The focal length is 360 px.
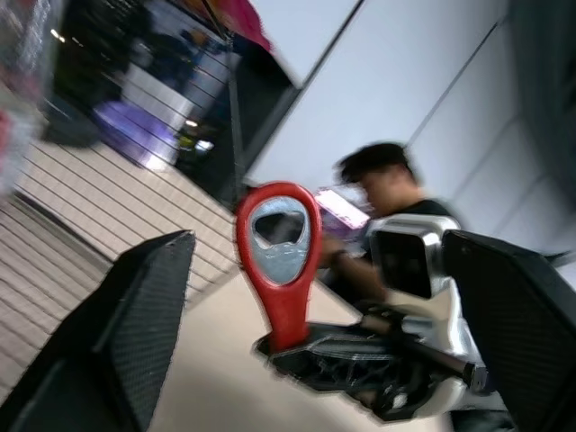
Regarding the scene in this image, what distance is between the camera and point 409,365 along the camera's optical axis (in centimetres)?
18.4

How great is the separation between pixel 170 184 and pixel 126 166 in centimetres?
8.0

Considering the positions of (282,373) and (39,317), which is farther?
(39,317)

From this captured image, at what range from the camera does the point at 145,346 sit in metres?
0.067

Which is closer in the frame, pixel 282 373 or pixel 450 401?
pixel 282 373

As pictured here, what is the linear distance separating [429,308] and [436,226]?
5.3cm

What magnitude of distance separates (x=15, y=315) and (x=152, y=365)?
17.8 cm

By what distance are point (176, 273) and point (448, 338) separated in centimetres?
17.9

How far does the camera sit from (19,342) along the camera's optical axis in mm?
181

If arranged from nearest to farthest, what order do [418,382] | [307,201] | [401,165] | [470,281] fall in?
[470,281] → [307,201] → [418,382] → [401,165]

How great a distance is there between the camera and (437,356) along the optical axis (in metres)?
0.184

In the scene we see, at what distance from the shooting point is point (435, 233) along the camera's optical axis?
186mm

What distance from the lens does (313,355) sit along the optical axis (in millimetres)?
147

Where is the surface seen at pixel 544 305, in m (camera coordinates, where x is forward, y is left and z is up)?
(0.063, -0.045, -0.016)

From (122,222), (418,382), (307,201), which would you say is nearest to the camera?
(307,201)

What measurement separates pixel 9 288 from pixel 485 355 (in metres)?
0.249

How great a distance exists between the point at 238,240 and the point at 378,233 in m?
0.108

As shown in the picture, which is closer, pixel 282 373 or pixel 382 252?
pixel 282 373

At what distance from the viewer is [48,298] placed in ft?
0.722

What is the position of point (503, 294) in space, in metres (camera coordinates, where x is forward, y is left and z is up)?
(0.074, -0.045, -0.017)

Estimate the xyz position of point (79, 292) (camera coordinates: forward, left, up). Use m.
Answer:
(0.241, 0.144, -0.054)

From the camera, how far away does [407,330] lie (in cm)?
19.4

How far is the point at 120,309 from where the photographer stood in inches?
2.37
